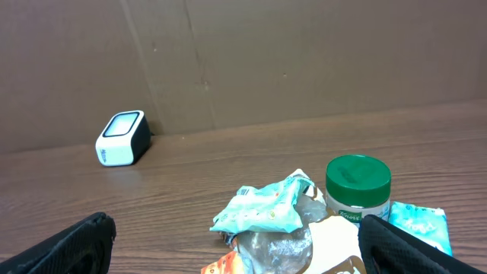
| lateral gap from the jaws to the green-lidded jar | right by 12.2 centimeters |
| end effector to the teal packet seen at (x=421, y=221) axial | 12.6 centimeters |
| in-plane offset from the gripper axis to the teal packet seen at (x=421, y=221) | right by 18.9 centimeters, down by 11.7 centimeters |
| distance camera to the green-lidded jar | 25.5 centimeters |
